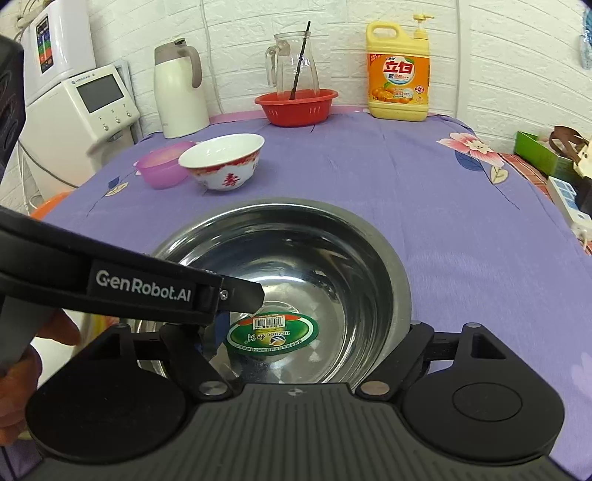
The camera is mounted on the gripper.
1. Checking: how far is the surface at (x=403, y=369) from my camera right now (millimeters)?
Approximately 64 mm.
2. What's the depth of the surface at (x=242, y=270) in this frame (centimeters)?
Approximately 17 cm.
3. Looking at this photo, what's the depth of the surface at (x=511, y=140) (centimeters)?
Approximately 61 cm.
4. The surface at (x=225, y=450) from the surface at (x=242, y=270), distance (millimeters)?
Approximately 132 mm.
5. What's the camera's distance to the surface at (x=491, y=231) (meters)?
Approximately 0.23 m.
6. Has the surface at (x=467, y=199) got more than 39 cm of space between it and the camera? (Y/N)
N.
